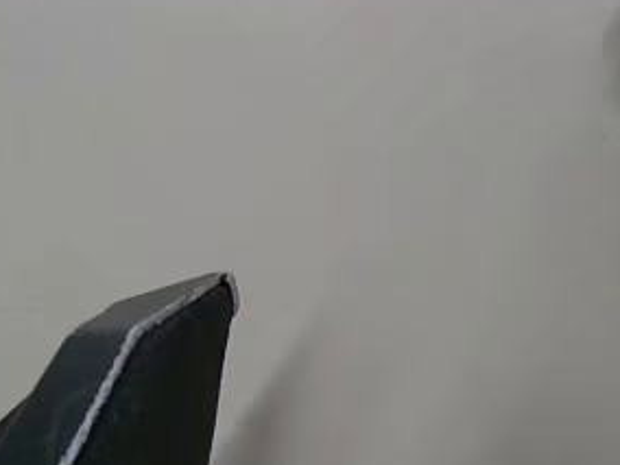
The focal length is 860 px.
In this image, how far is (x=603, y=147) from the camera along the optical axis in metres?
0.194

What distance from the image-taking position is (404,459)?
13.0 centimetres

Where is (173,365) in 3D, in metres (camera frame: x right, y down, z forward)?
(-0.012, 0.013, 0.084)

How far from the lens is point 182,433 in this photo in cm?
8.6

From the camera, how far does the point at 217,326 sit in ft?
0.334

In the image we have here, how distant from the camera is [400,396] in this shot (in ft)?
0.456

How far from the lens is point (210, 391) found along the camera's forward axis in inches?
3.84

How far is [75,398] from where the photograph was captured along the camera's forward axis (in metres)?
0.072

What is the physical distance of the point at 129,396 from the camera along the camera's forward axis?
0.242ft

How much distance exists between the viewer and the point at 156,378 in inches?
3.12
